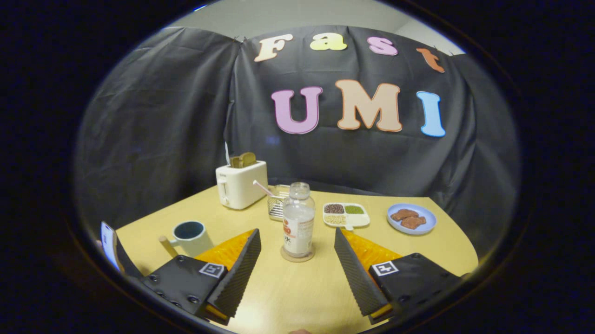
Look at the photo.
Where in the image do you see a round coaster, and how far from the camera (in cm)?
(297, 256), 29.4 centimeters
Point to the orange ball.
I can't spot any orange ball.
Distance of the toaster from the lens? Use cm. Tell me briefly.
49.6 centimeters.
